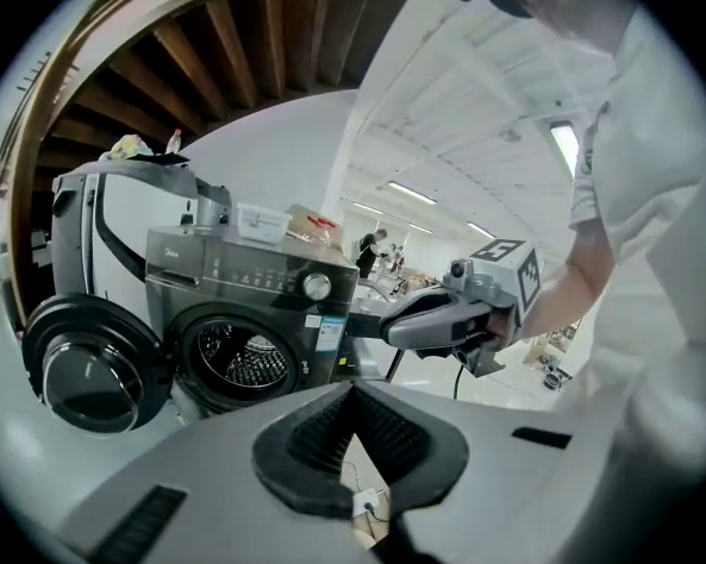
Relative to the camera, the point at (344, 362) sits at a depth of 4 ft.
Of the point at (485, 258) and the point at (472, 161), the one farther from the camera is the point at (472, 161).
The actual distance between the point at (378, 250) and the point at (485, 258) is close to 8 ft.
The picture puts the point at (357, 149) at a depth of 9 ft.
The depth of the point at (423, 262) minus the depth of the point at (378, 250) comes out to 11 ft.
